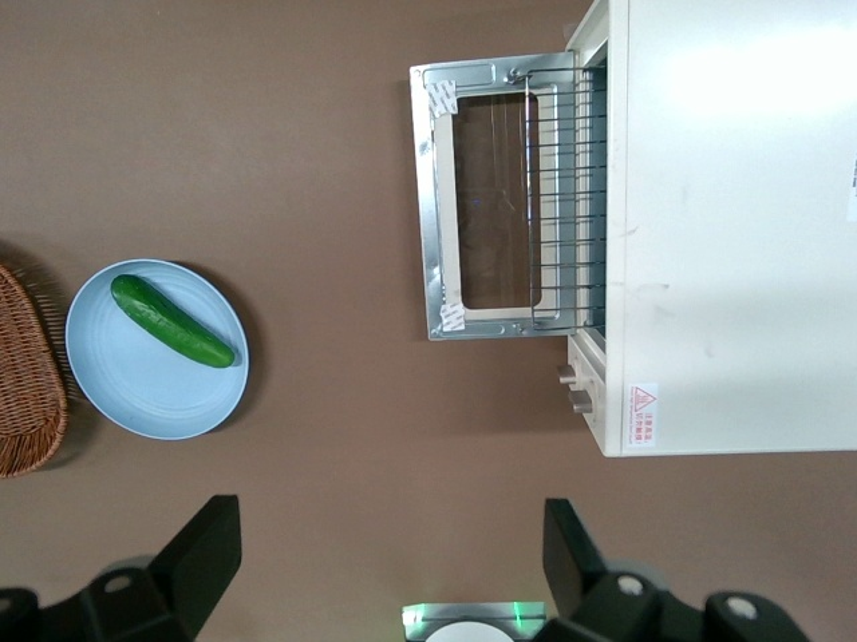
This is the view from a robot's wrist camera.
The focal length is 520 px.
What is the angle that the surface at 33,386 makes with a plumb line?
around 84 degrees

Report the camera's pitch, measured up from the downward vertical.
around 14 degrees

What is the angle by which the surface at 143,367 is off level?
around 1 degree

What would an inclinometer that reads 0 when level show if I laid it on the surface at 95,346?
around 26 degrees

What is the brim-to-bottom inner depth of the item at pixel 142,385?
around 0.8in

